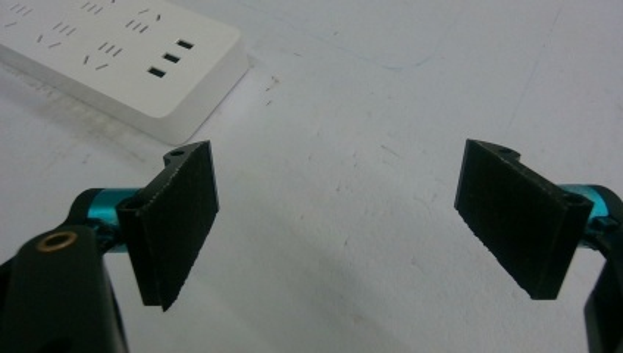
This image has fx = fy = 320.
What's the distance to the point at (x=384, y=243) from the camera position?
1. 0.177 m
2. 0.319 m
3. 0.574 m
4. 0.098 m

1

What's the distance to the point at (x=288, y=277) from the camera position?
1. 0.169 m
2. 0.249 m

1

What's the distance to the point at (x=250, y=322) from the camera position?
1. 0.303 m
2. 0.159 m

2

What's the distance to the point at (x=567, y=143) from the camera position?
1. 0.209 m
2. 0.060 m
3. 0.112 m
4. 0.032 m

1

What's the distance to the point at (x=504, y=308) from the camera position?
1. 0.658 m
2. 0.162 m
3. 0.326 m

2

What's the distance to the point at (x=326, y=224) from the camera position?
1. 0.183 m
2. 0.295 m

1

